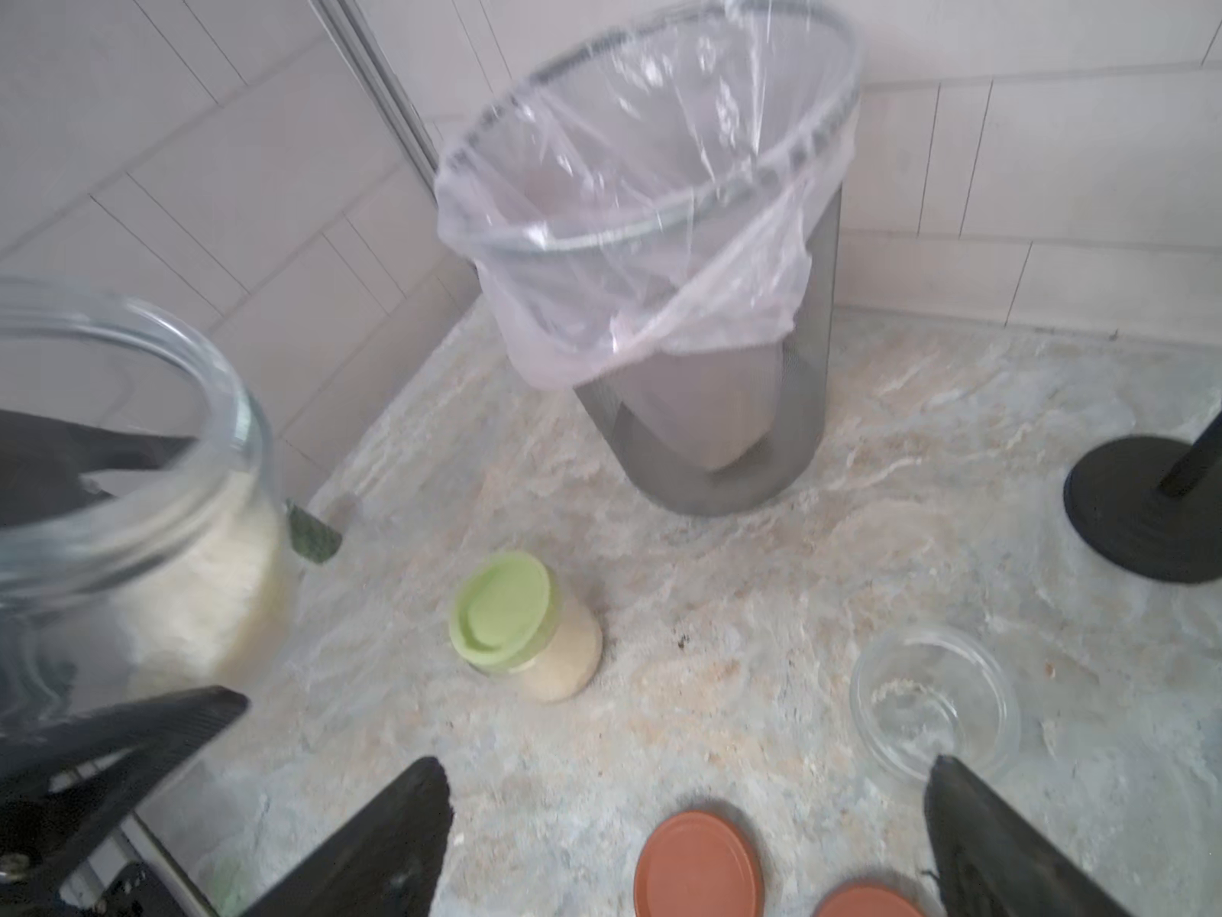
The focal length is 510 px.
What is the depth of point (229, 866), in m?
0.421
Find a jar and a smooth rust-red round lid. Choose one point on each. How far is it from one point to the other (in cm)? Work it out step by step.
Jar: pixel (525, 632), depth ≈ 34.5 cm
Smooth rust-red round lid: pixel (698, 873), depth ≈ 33.4 cm
Difference in the image plane ≈ 18.4 cm
Depth difference = 34.5 - 33.4 = 1.1 cm
Straight-line distance = √(difference in the image plane² + depth difference²) = √(18.4² + 1.1²) = 18.4 cm
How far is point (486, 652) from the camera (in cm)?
34.7
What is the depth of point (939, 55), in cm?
39.8
